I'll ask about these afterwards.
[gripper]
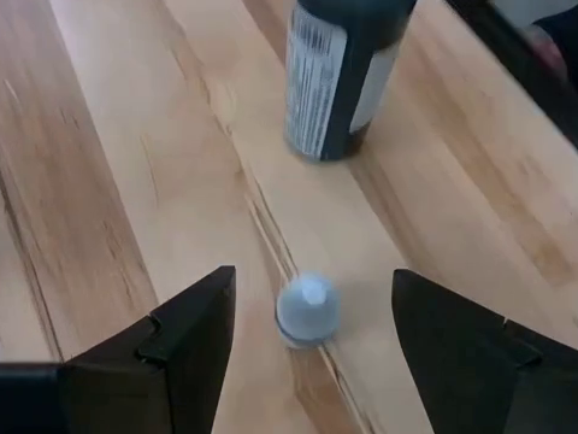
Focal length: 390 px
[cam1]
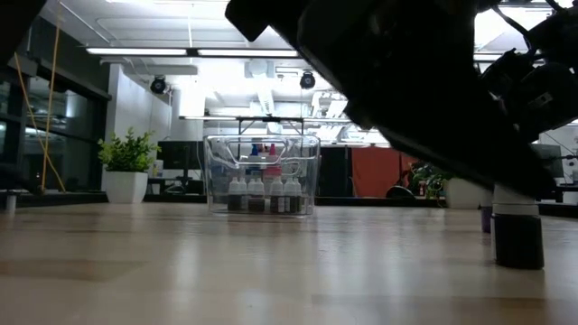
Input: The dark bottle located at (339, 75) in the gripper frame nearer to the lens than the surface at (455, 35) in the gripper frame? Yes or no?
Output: Yes
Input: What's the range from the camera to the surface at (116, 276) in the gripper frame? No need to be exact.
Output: 142 mm
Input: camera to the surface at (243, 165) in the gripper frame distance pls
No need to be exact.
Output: 161 mm
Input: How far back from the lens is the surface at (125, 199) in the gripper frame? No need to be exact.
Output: 154 mm
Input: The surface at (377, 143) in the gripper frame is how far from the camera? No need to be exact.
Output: 167 mm
